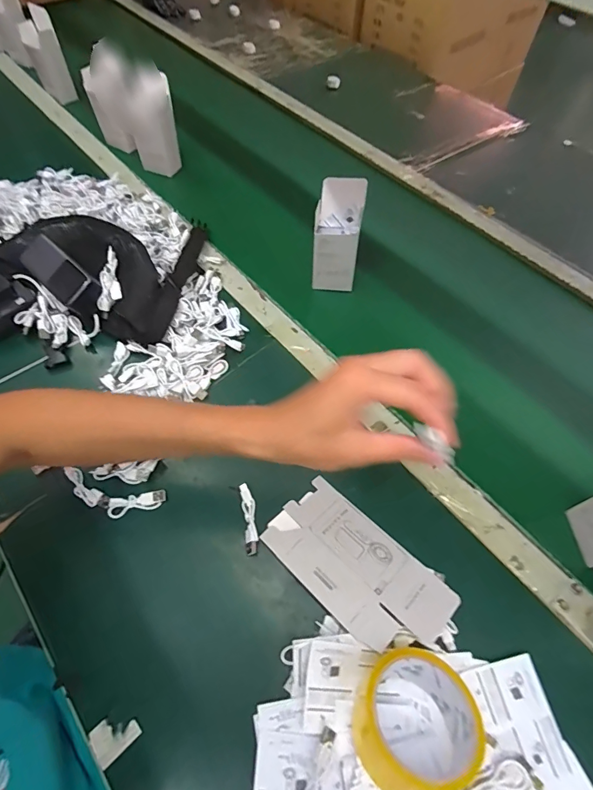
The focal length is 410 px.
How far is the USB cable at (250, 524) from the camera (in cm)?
45.9
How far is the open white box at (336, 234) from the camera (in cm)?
60.3
